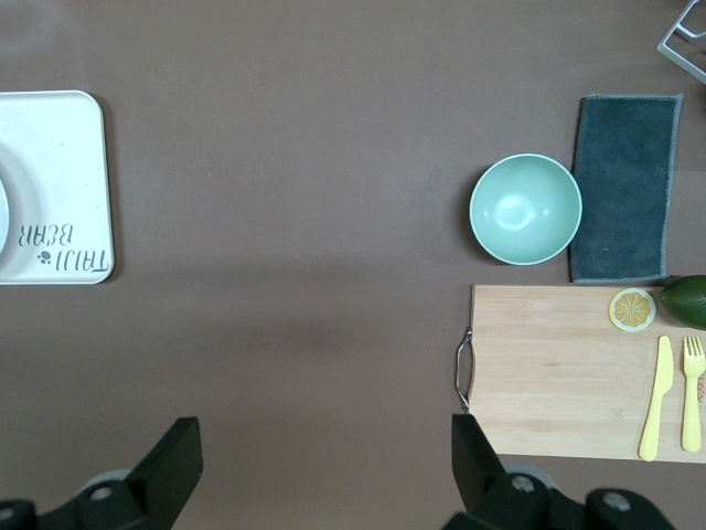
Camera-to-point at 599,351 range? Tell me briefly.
Roughly 56.3 cm from the viewpoint.

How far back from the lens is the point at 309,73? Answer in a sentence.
The depth is 55.8 cm.

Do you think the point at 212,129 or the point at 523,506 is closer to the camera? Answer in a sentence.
The point at 523,506 is closer.

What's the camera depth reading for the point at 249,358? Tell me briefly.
About 60.6 cm from the camera.

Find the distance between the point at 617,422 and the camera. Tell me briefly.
Somewhere near 57.1 cm.

